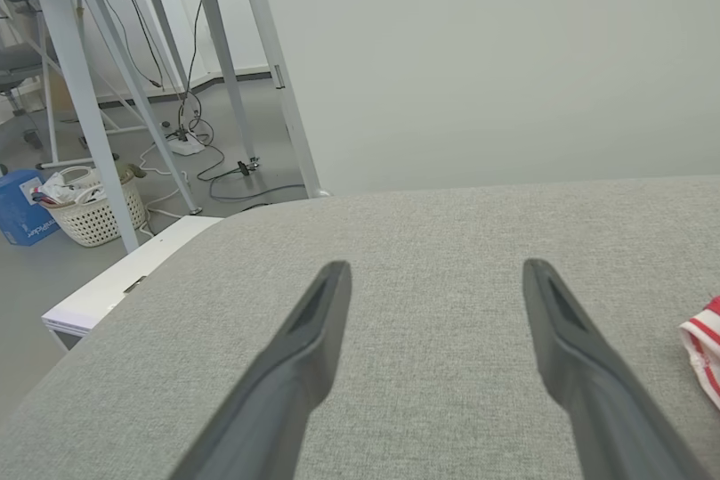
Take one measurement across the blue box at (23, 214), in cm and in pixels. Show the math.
Real size ≈ 22.6 cm
Opposite edges: (4, 175), (37, 241)
Size in pixels = sqrt((37 - 4)^2 + (241 - 175)^2) = 74 px
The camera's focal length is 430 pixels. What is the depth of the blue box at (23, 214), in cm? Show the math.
Distance = focal length * real size / size in pixels = 430 * 22.6 / 74 = 131.3 cm
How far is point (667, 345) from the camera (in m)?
0.237
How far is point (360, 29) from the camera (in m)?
0.602
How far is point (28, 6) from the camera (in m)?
1.965
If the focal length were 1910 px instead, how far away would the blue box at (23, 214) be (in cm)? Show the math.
Distance = focal length * real size / size in pixels = 1910 * 22.6 / 74 = 583.3 cm
